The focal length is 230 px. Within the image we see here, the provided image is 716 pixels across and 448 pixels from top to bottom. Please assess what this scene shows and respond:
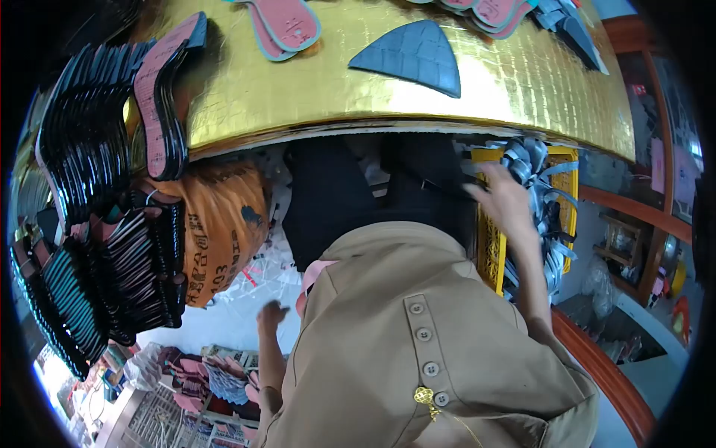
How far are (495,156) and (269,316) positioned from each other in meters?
0.64

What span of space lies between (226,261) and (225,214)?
4.90 inches

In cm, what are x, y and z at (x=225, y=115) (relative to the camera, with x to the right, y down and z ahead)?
(-16.8, -14.6, 22.8)

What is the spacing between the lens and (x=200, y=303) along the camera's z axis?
0.52 metres

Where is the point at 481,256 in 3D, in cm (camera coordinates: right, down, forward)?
(34.2, 7.2, 57.6)

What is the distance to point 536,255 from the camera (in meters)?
0.26

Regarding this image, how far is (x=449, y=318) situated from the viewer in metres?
0.17

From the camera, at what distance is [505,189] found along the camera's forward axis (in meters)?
0.28

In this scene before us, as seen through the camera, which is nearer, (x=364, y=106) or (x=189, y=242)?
(x=364, y=106)

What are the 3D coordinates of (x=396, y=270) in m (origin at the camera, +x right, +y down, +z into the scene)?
(0.043, 0.045, 0.260)

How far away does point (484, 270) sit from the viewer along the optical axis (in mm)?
580

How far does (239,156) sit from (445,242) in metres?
0.96

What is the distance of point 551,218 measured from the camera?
0.50 metres

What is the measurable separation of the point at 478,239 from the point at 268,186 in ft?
2.82

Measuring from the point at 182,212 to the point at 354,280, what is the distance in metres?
0.42

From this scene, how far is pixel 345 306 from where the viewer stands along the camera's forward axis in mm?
214

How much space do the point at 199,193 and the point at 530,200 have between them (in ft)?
2.79

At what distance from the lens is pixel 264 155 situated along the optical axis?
3.041 ft

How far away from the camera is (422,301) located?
0.623 ft
